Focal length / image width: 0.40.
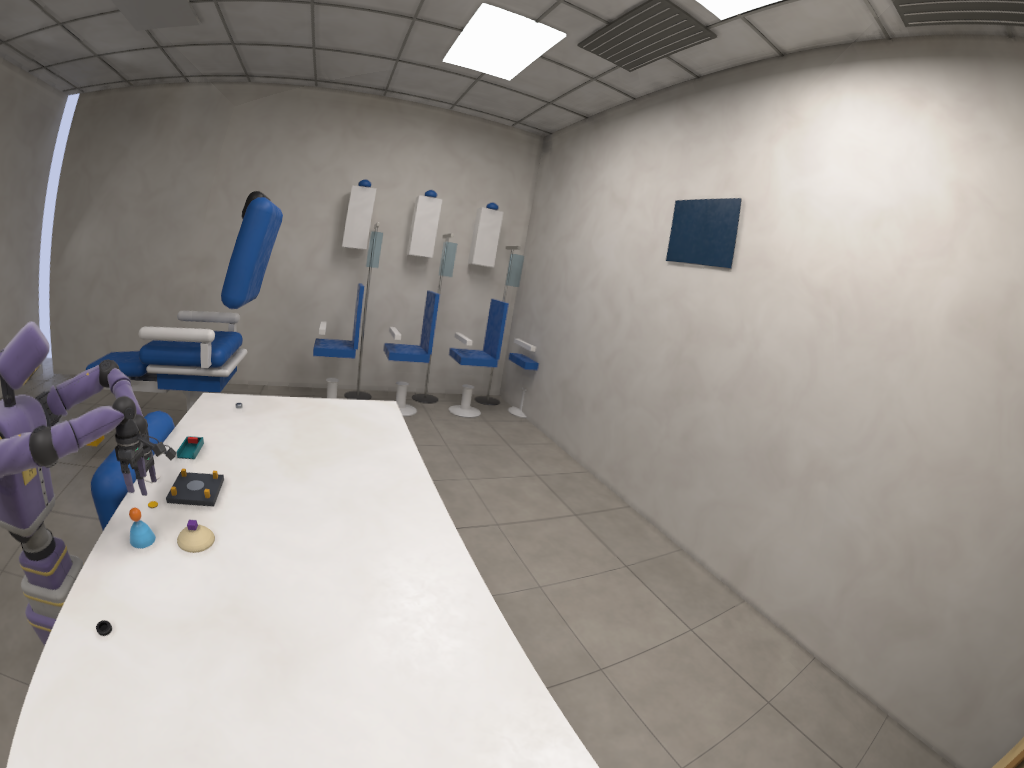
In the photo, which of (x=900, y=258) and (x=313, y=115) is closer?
(x=900, y=258)

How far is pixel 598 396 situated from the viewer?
3454 mm

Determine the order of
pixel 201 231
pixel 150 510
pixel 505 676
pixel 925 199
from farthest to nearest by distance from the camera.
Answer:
pixel 201 231
pixel 925 199
pixel 150 510
pixel 505 676

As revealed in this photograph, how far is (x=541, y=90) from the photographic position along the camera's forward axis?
3.196m

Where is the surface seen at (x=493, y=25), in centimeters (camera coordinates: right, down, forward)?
(-13.1, -254.5, 213.1)

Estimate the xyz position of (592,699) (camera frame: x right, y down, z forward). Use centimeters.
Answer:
(32.7, 128.3, 130.4)

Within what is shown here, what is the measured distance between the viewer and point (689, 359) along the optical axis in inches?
100.79

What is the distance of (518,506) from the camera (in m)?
2.771

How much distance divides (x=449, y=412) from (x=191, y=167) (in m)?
4.030

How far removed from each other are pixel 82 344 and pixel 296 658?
5.233m

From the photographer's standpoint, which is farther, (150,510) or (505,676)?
(150,510)

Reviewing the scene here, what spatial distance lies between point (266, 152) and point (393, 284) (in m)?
2.125

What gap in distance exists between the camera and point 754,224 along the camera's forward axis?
2.055m

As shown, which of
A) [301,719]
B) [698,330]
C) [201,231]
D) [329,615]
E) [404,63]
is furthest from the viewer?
[201,231]

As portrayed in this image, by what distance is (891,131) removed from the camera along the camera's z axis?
1145 millimetres

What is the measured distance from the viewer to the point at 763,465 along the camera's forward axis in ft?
6.541

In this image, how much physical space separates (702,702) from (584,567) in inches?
41.92

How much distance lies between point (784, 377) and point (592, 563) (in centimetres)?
153.4

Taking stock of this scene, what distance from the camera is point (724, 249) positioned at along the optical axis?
2.264m

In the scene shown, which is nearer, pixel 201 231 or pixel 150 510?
pixel 150 510

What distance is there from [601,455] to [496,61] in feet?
11.401

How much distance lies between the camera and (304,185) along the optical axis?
3622 millimetres

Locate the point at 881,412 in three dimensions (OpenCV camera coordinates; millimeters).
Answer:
(1738, 134, 1376)
